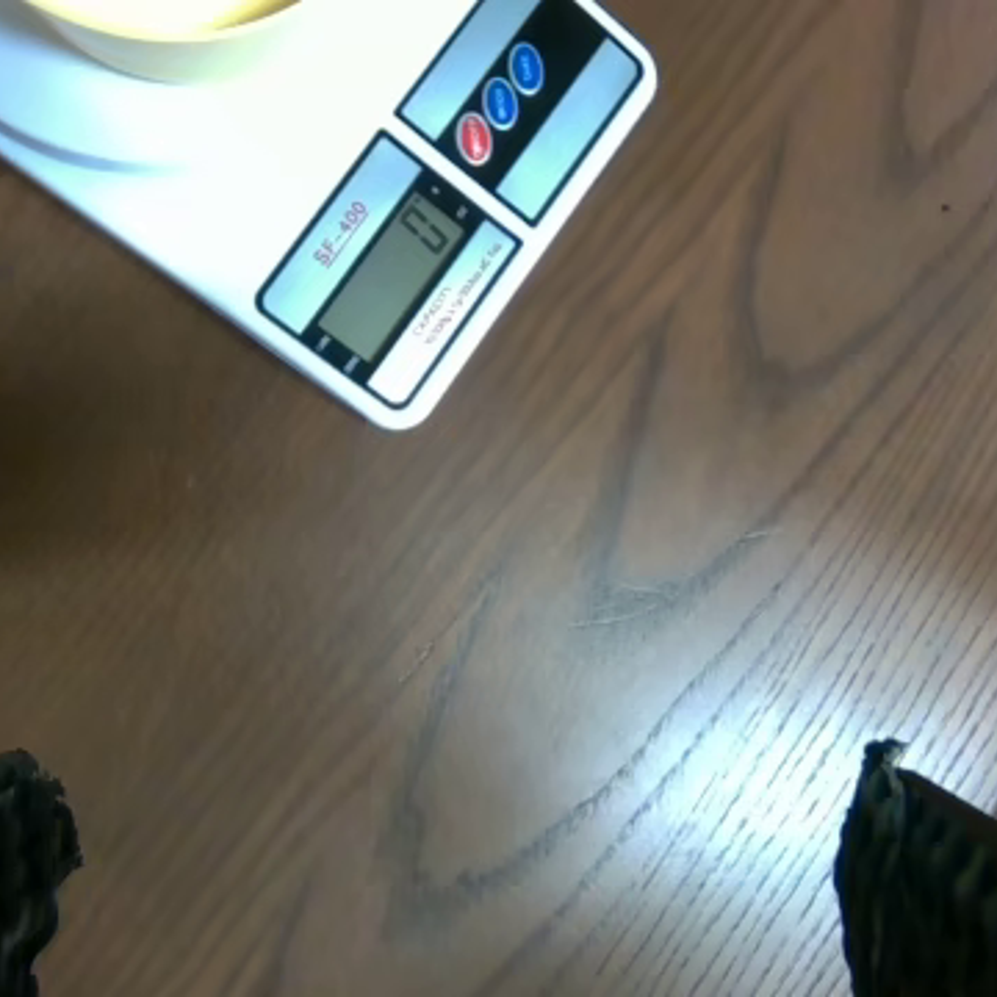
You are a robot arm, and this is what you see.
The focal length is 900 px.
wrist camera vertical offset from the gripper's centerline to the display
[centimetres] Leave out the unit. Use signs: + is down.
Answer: -2.1
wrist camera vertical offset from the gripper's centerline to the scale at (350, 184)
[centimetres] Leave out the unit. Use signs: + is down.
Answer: -3.8
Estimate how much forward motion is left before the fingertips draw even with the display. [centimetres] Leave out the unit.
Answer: 21.2
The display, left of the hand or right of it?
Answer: left
